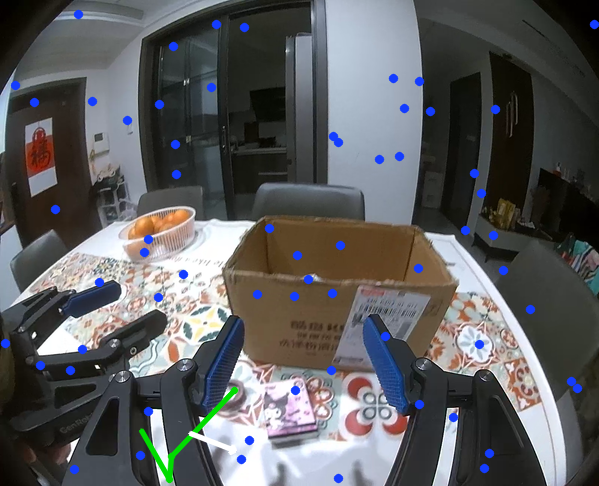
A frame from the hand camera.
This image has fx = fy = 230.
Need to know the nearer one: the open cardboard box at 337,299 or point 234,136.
the open cardboard box at 337,299
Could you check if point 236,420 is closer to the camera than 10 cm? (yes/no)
no
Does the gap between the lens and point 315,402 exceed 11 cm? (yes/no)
yes
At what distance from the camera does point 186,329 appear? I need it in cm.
33.1 cm
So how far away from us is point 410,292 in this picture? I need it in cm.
19.0 cm
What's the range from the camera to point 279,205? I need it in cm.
72.9 cm
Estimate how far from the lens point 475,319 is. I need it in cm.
32.5 cm
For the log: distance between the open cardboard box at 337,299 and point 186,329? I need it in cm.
26.7 cm
